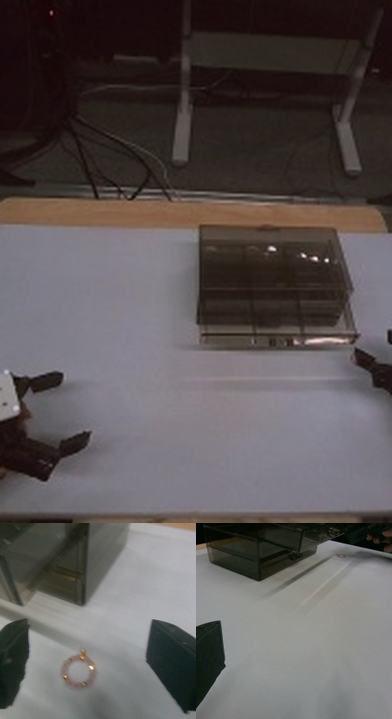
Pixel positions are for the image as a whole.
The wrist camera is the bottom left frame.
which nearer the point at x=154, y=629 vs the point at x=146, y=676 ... point at x=154, y=629
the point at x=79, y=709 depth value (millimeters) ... 124
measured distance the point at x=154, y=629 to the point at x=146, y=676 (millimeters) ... 64
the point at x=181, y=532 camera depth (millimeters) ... 300
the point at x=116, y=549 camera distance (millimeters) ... 225
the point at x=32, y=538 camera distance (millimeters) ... 86
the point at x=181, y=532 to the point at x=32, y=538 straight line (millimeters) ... 281
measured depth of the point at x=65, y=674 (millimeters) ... 139
